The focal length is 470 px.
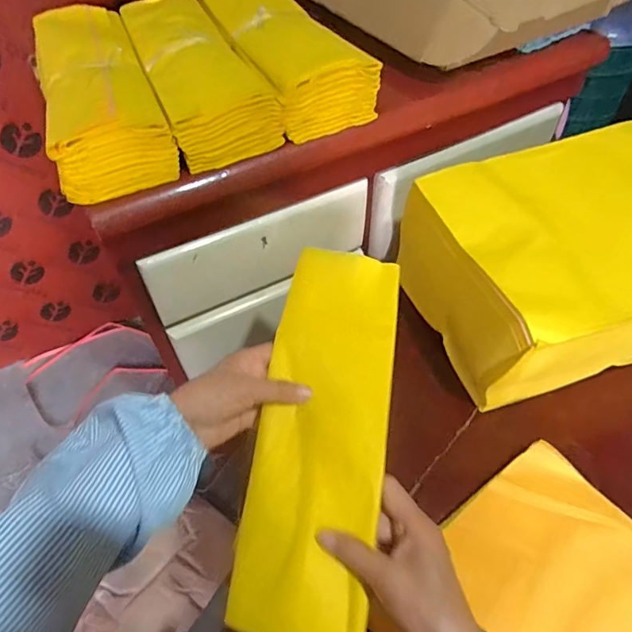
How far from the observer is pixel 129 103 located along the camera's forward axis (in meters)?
0.499

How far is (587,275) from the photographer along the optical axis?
47.8 cm

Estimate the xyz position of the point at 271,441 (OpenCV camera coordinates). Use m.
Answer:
(-0.040, 0.112, 0.411)

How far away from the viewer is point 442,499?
519mm

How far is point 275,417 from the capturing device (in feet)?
1.381

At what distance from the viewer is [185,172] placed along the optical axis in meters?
0.531

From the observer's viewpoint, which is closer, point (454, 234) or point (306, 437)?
point (306, 437)

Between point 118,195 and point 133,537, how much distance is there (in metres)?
0.356

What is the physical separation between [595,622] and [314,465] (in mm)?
301

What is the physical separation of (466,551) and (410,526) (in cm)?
15.8

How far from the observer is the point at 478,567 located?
1.536ft

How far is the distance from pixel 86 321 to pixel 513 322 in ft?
3.750

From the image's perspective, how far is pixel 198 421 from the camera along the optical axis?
38.8 cm

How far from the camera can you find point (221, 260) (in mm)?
637

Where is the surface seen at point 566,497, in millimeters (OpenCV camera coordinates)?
(253, 185, 492)

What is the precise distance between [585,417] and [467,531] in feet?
0.744

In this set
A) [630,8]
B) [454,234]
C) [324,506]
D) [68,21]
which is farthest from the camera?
[630,8]

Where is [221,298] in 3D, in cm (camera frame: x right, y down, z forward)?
(-14.1, -2.5, 69.0)

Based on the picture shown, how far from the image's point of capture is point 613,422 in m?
0.596

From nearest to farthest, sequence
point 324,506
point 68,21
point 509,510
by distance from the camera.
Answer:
point 324,506 < point 509,510 < point 68,21

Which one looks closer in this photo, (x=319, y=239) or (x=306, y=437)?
(x=306, y=437)

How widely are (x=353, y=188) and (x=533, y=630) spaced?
54.2 cm

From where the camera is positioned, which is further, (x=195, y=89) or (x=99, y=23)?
(x=99, y=23)
